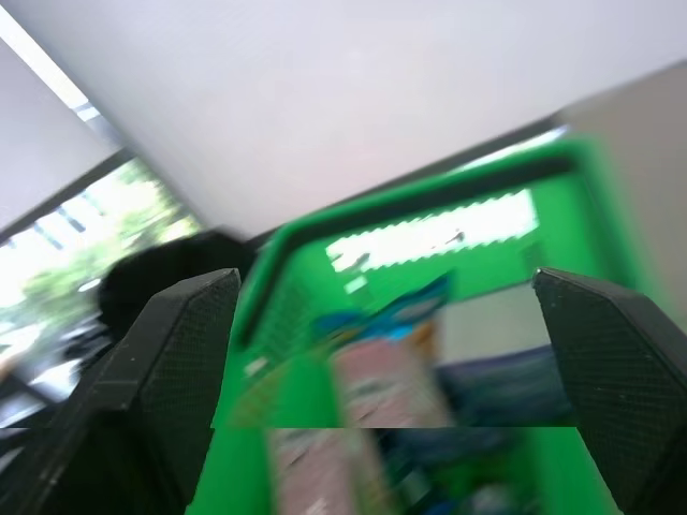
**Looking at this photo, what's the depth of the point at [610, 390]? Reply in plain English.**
The range from the camera to the point at [610, 390] is 0.073 m.

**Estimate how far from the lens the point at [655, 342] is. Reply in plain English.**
The point at [655, 342] appears at a camera distance of 0.064 m.

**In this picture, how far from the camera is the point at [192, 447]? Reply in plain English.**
The distance between the lens and the point at [192, 447] is 0.074 m.

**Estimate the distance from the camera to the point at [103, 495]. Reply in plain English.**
Judging by eye, the point at [103, 495] is 0.057 m from the camera.

